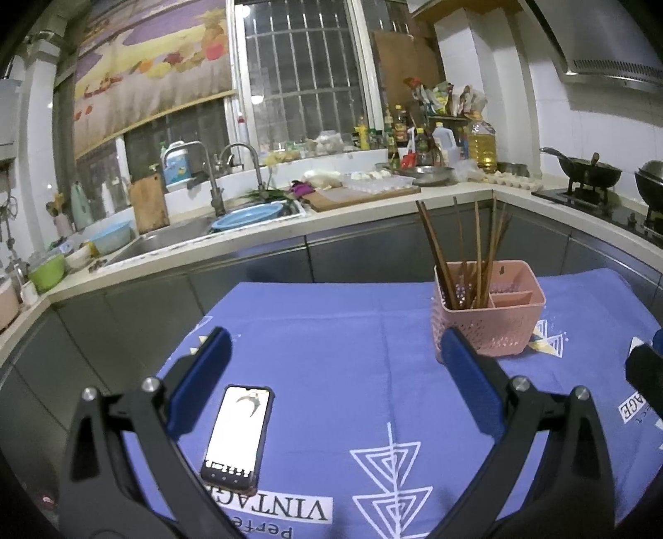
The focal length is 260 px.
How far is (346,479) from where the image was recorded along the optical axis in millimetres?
206

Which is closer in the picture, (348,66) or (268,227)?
(268,227)

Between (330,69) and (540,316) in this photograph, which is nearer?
(540,316)

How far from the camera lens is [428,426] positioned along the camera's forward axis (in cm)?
25.0

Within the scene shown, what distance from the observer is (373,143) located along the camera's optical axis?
1.211 metres

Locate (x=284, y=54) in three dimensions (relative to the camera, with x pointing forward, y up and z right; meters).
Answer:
(1.081, 1.191, -0.295)

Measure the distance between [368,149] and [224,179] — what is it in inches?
28.34

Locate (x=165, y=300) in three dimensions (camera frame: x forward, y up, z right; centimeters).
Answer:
(67.6, -11.9, -53.7)

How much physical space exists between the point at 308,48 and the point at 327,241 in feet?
4.085

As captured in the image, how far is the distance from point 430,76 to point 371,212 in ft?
3.798

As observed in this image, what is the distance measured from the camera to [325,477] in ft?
0.691

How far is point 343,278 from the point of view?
2.644 ft

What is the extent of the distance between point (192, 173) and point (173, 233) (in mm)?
359

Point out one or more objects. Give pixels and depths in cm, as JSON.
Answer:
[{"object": "pink perforated utensil caddy", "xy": [492, 321], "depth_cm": 28.3}, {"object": "blue tablecloth", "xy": [352, 353], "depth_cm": 38.2}, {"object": "kitchen counter", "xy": [289, 228], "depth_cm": 70.1}, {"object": "phone", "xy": [238, 435], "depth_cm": 25.5}]

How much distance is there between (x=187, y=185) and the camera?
101.4 centimetres

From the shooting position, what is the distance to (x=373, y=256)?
80.5 cm

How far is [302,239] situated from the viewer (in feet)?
2.408

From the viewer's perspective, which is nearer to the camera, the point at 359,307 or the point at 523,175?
the point at 359,307
